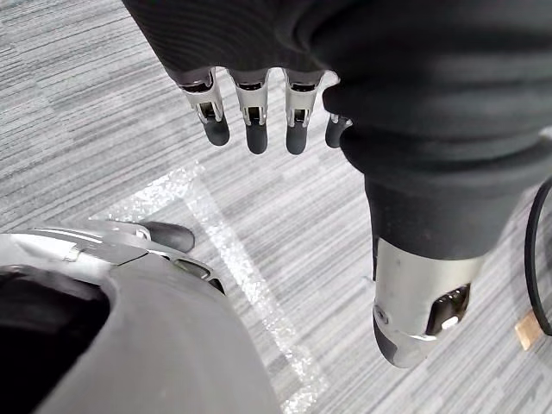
the point at 175,42 camera range = 8.1 cm
the point at 87,114 observed depth = 49.3 cm
true distance the point at 336,279 to the point at 175,42 = 61.9 cm
far object the point at 143,172 vs the point at 336,279 = The point at 336,279
the point at 311,389 depth estimate = 61.1 cm
the point at 87,114 → the point at 32,24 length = 18.8 cm
